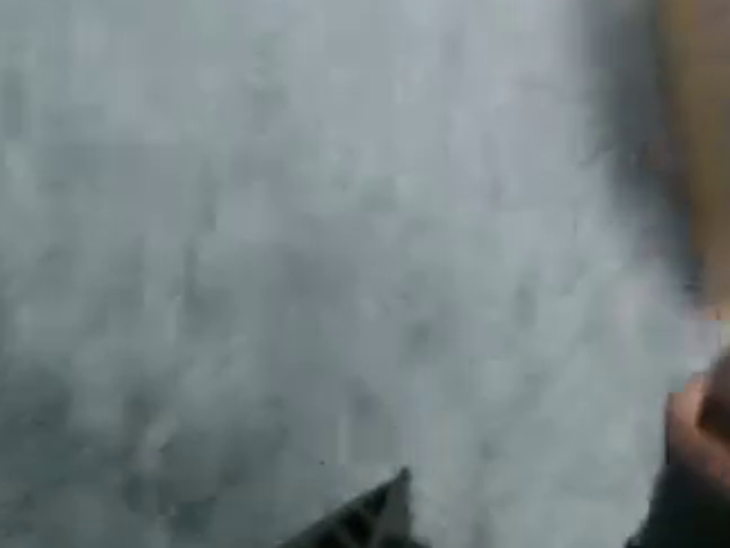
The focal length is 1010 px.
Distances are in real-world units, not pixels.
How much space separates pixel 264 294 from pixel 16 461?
0.203 ft

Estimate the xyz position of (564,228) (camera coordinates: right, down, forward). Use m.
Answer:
(0.054, -0.012, 0.273)

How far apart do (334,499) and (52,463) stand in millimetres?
53

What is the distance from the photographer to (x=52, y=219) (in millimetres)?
210

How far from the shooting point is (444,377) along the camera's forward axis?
0.753 ft

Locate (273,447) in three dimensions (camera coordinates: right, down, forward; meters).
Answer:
(-0.018, 0.035, 0.203)

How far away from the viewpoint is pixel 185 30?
250 millimetres

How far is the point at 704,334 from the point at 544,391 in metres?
0.064

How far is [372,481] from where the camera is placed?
0.208m

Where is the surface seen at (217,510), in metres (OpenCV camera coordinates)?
(-0.028, 0.044, 0.192)

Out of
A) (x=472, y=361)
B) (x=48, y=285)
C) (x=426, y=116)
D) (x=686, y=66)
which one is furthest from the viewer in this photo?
(x=686, y=66)

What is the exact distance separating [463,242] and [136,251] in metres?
0.081

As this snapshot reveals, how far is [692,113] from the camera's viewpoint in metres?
0.304

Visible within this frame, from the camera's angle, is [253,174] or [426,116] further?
[426,116]

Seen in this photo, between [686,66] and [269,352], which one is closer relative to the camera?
[269,352]

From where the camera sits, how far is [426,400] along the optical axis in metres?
0.224

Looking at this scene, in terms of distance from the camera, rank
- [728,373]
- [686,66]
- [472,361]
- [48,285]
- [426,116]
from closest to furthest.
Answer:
[728,373] → [48,285] → [472,361] → [426,116] → [686,66]

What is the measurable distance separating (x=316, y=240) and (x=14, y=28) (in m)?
0.076

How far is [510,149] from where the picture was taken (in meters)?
0.279

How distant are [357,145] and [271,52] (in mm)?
31

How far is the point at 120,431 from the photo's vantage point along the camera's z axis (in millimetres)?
193

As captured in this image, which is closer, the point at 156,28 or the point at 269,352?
the point at 269,352

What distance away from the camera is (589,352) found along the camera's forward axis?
25.3 centimetres
